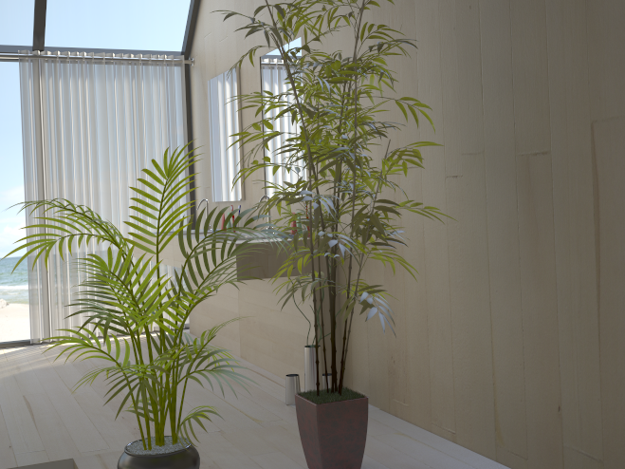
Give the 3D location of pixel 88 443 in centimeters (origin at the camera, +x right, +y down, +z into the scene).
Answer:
(-92, 86, 352)

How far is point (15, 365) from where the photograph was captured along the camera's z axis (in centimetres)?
538

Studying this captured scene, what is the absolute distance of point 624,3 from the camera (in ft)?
7.66

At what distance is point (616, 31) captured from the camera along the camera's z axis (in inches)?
93.2

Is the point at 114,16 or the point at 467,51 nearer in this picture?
the point at 467,51

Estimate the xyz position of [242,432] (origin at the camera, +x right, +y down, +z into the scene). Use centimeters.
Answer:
(-29, 83, 358)

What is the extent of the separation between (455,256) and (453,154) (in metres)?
0.39

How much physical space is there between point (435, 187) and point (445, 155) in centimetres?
15

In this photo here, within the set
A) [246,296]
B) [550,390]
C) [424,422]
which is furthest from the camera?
[246,296]

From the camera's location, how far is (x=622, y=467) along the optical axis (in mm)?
2462

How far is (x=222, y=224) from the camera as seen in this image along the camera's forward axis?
5430 mm

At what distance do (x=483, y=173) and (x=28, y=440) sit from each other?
86.4 inches

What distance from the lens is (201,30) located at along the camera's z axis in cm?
617

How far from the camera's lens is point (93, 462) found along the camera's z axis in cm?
326

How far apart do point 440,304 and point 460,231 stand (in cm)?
33

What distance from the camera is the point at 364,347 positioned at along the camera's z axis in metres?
3.97

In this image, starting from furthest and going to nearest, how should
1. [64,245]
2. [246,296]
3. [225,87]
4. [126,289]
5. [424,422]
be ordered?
[64,245], [225,87], [246,296], [424,422], [126,289]

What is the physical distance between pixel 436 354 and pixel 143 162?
353cm

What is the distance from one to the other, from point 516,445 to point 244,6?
11.2 feet

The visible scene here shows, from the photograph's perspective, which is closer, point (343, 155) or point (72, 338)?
point (72, 338)

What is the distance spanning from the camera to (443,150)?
10.7ft

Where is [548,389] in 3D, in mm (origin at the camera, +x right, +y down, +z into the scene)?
(773, 506, 2749)

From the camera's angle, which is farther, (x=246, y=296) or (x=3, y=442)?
(x=246, y=296)
